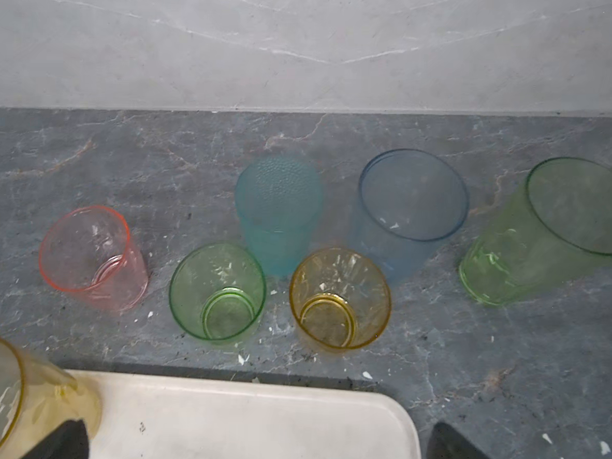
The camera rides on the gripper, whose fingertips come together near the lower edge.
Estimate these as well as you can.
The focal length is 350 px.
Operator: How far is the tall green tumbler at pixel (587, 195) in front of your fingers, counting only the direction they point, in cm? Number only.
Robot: 20.9
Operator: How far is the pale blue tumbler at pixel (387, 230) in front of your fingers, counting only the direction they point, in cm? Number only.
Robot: 17.0
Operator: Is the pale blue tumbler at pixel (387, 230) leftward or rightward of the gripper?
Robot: right
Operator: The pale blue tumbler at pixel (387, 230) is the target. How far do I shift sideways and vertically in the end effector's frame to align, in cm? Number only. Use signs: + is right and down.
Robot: (+9.1, +2.1)
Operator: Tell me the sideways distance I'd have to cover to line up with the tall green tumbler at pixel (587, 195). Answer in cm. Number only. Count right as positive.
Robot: +26.5
